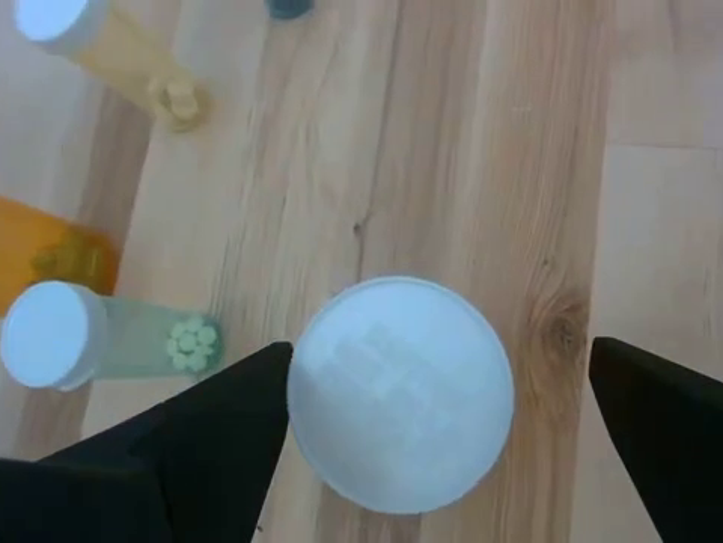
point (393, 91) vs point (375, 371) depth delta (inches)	3.5
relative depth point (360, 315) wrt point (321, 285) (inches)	-3.0
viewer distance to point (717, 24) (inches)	6.0
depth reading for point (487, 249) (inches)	6.2
